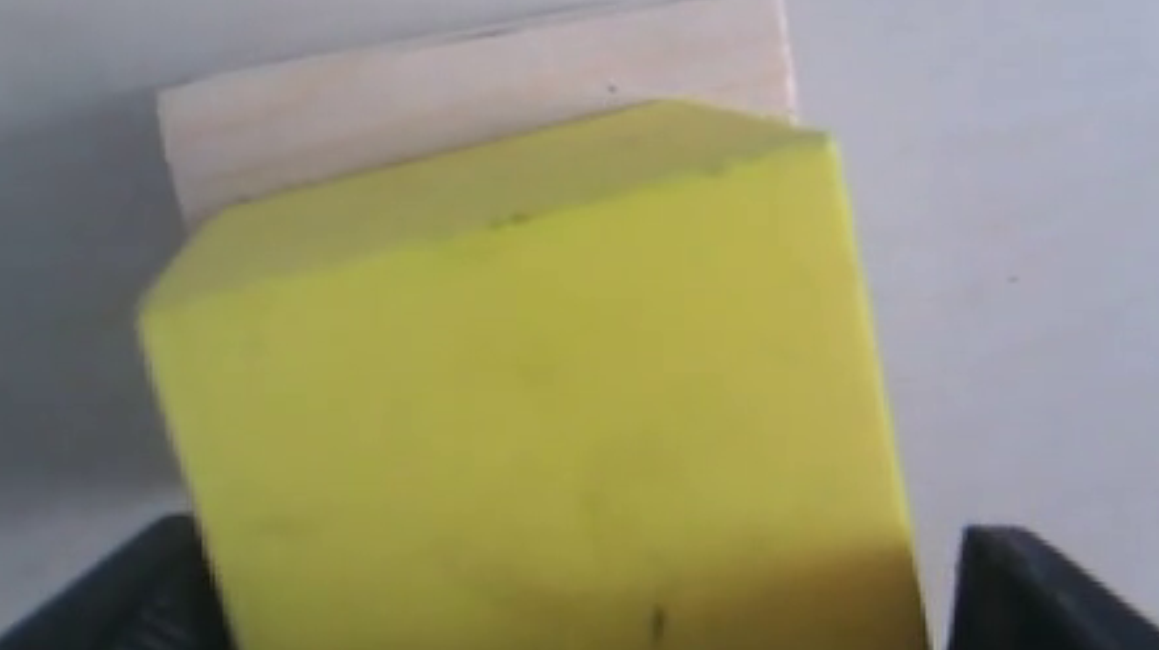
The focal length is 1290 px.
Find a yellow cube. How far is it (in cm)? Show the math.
Location: (528, 410)
Edges: (225, 593), (879, 392)
Size in the image = √((879 − 225)² + (593 − 392)²) = 684 px
Actual size ≈ 5.7 cm
Distance = focal length × actual size ÷ size in the image = 1290 × 5.7 ÷ 684 = 10.8 cm
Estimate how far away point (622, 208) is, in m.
0.106
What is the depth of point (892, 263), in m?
0.260
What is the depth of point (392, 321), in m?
0.104
